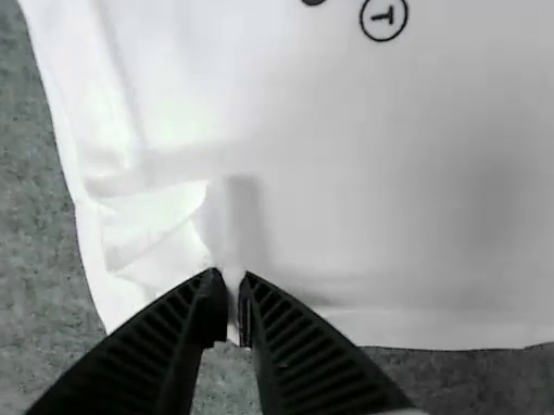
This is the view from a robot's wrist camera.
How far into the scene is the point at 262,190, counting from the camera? 14.4 cm.
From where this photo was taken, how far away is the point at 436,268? 15.8 cm.
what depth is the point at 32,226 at 15.5 cm.
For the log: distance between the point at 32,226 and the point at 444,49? 13.3 cm.
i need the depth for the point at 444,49 13.1 cm.
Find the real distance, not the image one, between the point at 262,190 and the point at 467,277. 7.1 cm.
